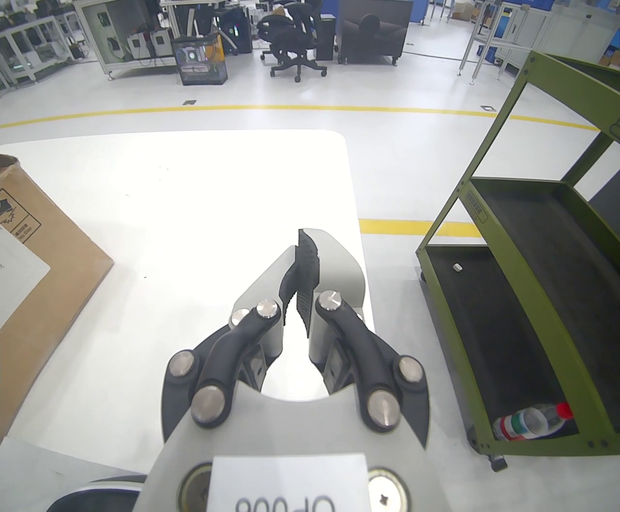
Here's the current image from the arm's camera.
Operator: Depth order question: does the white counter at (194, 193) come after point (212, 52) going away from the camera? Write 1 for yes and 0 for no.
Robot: 0
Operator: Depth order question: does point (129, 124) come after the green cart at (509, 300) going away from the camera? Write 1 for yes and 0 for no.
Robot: 1
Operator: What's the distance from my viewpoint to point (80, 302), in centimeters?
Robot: 27.3 centimeters
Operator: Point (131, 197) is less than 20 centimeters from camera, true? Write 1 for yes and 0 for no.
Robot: 0
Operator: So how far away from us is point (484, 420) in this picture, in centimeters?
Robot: 57.0 centimeters
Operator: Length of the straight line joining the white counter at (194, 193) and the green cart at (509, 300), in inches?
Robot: 42.4 inches
